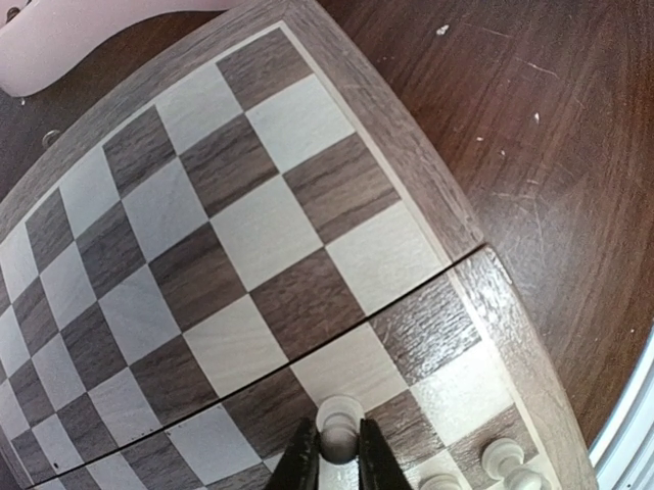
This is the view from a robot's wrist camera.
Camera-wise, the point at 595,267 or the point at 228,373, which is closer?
the point at 228,373
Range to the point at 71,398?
11.6 cm
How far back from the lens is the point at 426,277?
11.2 cm
